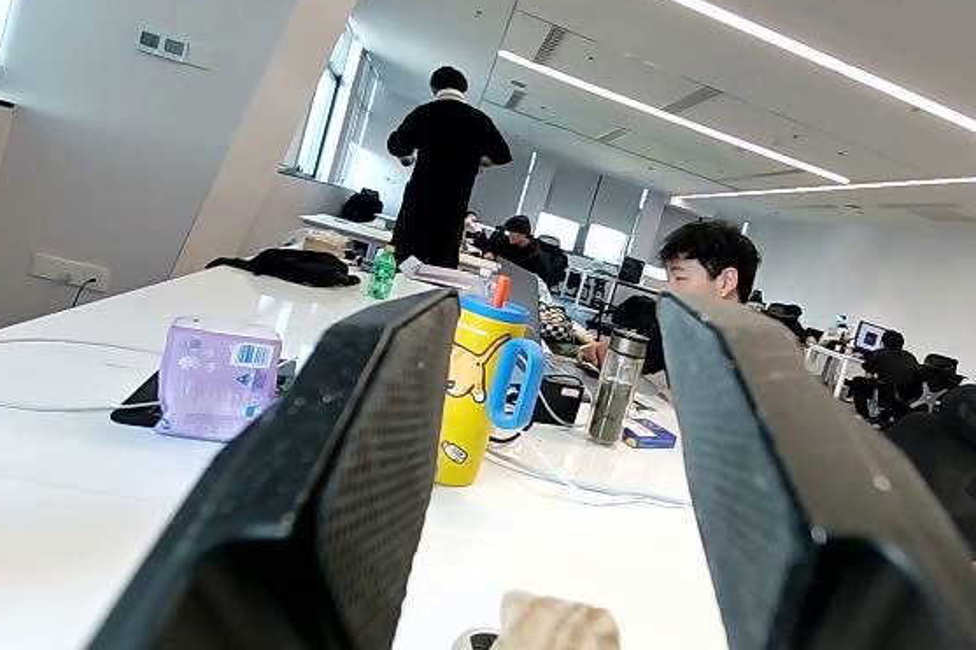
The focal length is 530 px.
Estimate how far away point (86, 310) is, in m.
0.779
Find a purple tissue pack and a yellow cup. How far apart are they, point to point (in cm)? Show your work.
Purple tissue pack: pixel (216, 365), depth ≈ 51.7 cm
Yellow cup: pixel (489, 344), depth ≈ 56.8 cm
Gap across the image ≈ 25.9 cm
Depth gap = 56.8 - 51.7 = 5.1 cm
Straight-line distance = √(gap across the image² + depth gap²) = √(25.9² + 5.1²) = 26.4 cm
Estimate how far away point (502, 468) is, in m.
0.660
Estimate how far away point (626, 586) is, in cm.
49.2
